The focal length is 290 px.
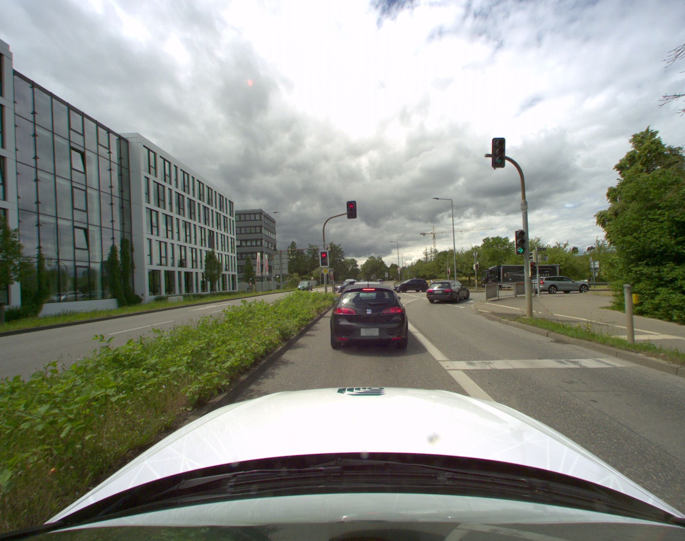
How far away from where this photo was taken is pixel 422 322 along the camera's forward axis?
33.0 feet

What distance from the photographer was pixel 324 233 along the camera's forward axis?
66.0ft

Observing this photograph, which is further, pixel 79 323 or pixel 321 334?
pixel 79 323

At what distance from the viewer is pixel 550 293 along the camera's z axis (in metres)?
22.5

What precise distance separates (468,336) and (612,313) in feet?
27.7

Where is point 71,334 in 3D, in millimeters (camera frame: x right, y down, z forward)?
(-8637, 2049, 9564)

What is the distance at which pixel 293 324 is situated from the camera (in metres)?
8.18

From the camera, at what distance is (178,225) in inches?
1570

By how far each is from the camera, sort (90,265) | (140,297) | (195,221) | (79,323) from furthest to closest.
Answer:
(195,221), (140,297), (90,265), (79,323)

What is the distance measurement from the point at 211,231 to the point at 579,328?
2013 inches

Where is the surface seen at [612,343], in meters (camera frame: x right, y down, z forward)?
(5.45, 1.44, 5.44)

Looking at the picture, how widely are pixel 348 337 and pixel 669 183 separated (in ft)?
43.9

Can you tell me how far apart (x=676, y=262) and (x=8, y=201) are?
120 feet

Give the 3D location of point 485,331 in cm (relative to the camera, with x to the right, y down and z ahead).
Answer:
(415, 175, 802)

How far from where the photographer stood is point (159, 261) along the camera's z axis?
35.7 meters

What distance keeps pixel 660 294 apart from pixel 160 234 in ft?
140

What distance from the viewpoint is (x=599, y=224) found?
20.5 m

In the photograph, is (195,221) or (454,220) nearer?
(454,220)

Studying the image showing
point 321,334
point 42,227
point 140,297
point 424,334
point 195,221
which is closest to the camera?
point 424,334

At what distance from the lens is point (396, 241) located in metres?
67.2

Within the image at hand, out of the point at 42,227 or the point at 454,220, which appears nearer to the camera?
the point at 42,227

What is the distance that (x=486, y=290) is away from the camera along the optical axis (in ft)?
56.0

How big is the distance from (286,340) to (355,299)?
1.87 m
